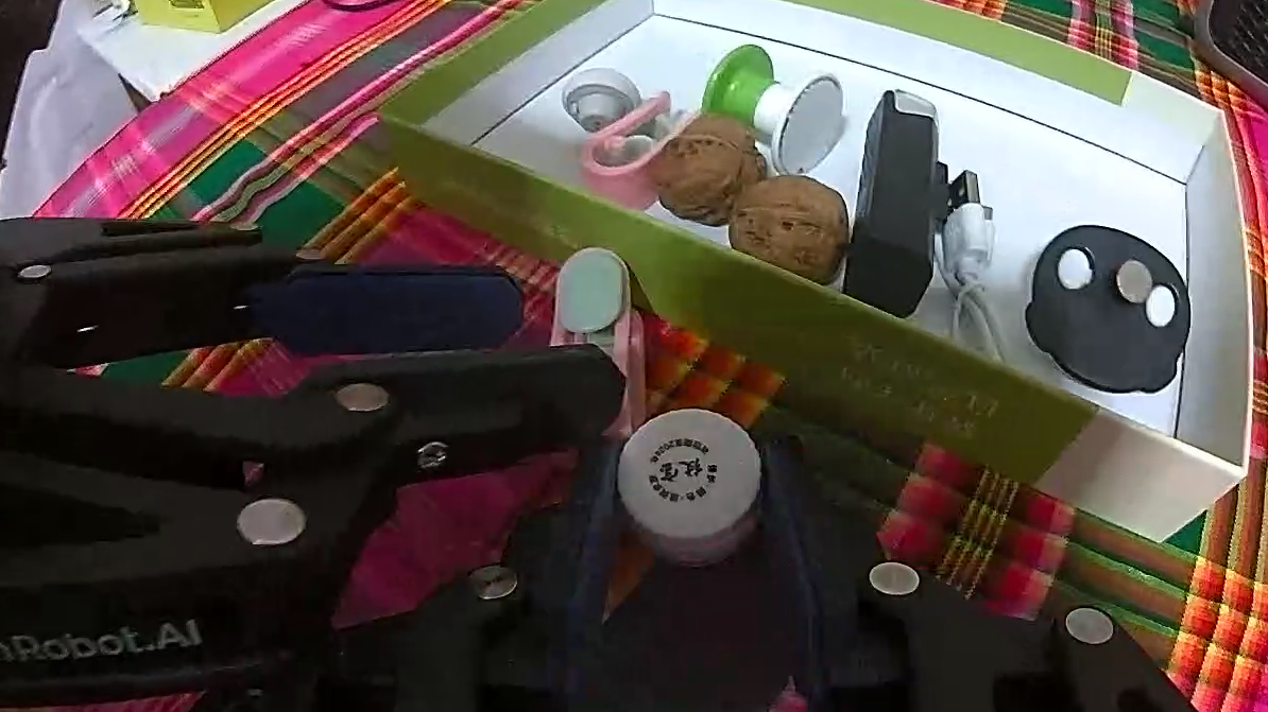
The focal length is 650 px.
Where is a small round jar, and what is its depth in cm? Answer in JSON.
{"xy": [688, 483], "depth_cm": 11.6}
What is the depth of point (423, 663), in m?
0.061
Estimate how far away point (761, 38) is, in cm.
26.1
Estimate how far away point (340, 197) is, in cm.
21.6
